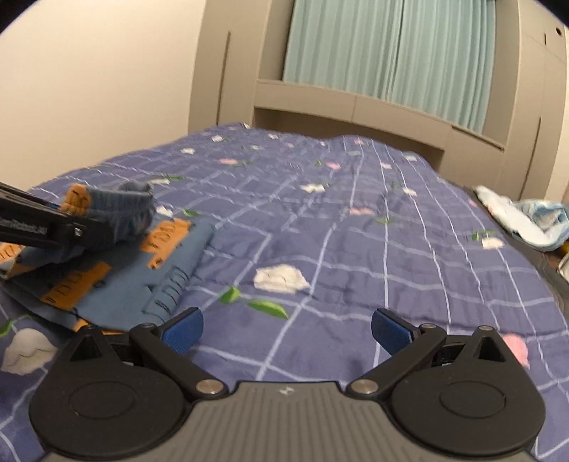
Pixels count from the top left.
How far away from the viewer does pixel (164, 362) sit? Reply in plain English.
Answer: Relative to the camera, pixel (164, 362) sits at a depth of 2.5 inches.
Camera-to-pixel (226, 358) range? Reply in plain English.
Answer: Looking through the camera, pixel (226, 358) is about 5.8 inches away.
Which is the far one, pixel (488, 135) or pixel (209, 214)? Reply in plain English.
Answer: Measured from the camera, the farther of pixel (488, 135) and pixel (209, 214) is pixel (488, 135).
From the camera, how far is pixel (307, 316)? Reply in plain English.
Answer: The distance between the lens and pixel (307, 316) is 7.4 inches.
Work out how far pixel (366, 172) is from the camera's viewpoint. Reply in plain English.
Answer: Judging by eye, pixel (366, 172) is 25.5 inches from the camera.
Taking depth into account, what's the distance between pixel (488, 135) and pixel (209, 214)? Reply in plain English.
Answer: distance from pixel (488, 135) to pixel (209, 214) is roughly 91.8 inches
Looking at this photo, what's the depth of pixel (290, 105)? Reply in plain English.
Answer: From where the picture was taken, pixel (290, 105) is about 64.5 inches away.
